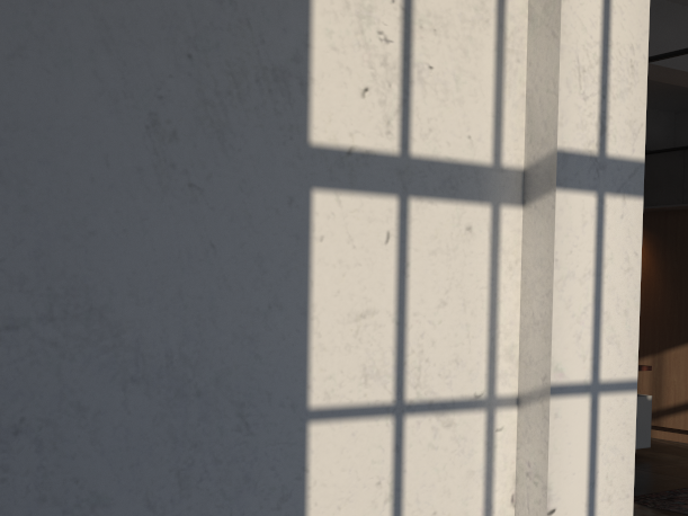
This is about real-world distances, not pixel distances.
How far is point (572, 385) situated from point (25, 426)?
165 cm

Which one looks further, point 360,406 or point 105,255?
point 360,406

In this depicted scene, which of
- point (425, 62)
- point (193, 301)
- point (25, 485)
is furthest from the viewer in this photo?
point (425, 62)

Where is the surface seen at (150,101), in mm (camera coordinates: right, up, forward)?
(-465, 371, 2416)

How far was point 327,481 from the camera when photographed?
8.82 feet

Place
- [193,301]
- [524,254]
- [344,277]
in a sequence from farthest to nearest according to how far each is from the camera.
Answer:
[524,254]
[344,277]
[193,301]

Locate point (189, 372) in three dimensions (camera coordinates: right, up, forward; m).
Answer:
(-0.38, -0.28, 2.46)

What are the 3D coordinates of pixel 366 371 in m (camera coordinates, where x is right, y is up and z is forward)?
(0.06, -0.32, 2.77)

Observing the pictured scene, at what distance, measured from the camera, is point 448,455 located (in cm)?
294

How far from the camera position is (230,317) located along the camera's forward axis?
8.29 feet

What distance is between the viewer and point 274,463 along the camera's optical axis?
102 inches

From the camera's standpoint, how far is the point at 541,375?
3.04 m

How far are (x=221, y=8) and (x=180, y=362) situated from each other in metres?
0.88

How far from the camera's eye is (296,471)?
2.63m

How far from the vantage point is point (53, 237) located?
89.3 inches

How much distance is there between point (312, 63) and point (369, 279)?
0.60 m

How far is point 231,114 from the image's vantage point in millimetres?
2543

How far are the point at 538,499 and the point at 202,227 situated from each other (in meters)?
1.36

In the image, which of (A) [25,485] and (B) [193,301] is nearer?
(A) [25,485]

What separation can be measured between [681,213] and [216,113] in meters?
10.2

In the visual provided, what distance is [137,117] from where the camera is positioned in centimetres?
240

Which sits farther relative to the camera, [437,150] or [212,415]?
[437,150]

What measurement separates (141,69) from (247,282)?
580 millimetres
